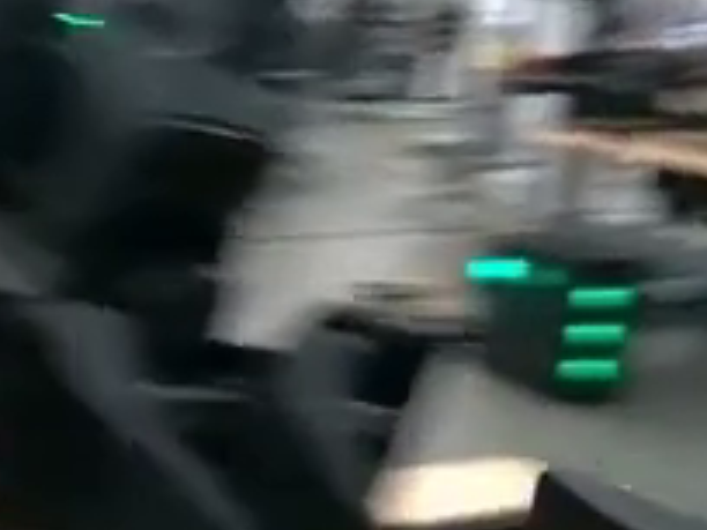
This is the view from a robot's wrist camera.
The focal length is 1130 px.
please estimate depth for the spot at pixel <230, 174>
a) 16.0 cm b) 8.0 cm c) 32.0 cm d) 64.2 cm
c
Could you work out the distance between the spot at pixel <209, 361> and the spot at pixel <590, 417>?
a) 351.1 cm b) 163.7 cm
a
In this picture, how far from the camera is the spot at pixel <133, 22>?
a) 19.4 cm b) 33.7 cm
b
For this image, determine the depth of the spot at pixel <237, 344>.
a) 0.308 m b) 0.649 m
a
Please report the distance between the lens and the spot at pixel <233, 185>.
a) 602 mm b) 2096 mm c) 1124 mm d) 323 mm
d
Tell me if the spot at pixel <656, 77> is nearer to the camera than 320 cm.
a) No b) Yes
a
